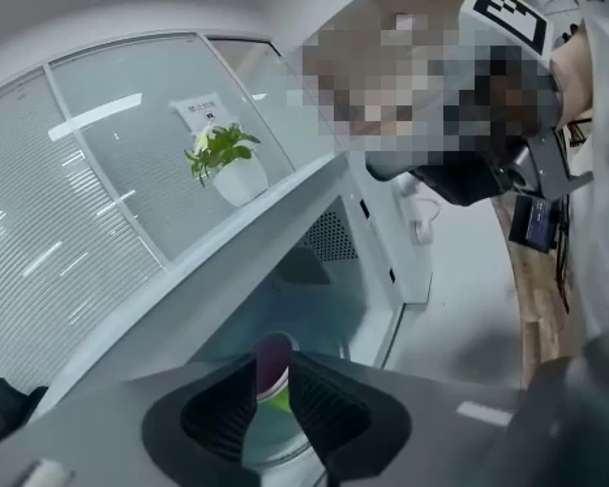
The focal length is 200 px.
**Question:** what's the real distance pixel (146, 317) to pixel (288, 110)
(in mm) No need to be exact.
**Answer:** 1947 millimeters

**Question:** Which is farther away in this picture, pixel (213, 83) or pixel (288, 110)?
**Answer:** pixel (288, 110)

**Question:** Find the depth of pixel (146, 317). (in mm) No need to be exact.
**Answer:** 67 millimeters

